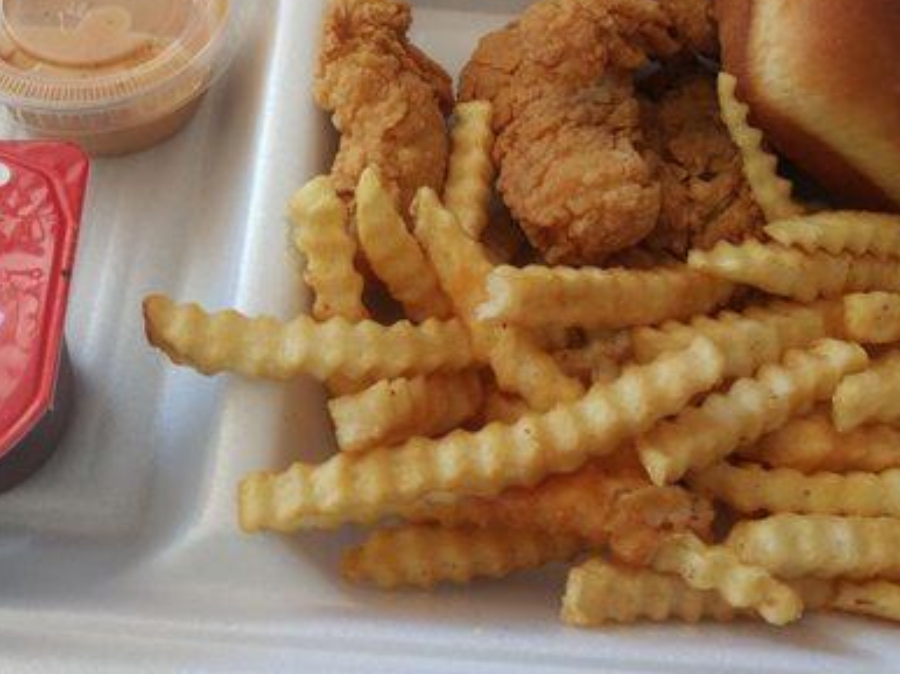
### Is the sauce container rim or is the spot at pixel (x=301, y=364) the farther one from the camera?
sauce container rim

### Guess how far the golden brown fry at (x=476, y=453) is from the lens. (Unit: inches) Digits only.
11.7

### How far from the golden brown fry at (x=476, y=453) is the spot at pixel (x=805, y=283) in inches? Digits only.
3.1

### How far do you reckon the bread bun at (x=854, y=40) is from the sauce container rim at (x=108, y=82) in inches? Digits only.
6.3

### Distance from the breaded chicken tender at (x=591, y=87) to the spot at pixel (x=623, y=187) in inches? Digits only.
1.2

### Does the breaded chicken tender at (x=591, y=87) sit beyond the 22 inches mark from the camera? Write 1 for yes and 0 for no.
0

### is the spot at pixel (x=623, y=187) further away than 10 inches from cam
Write 1 for yes and 0 for no.
1

### Checking: how far is the bread bun from my camera right now in inches? Digits only.
13.3

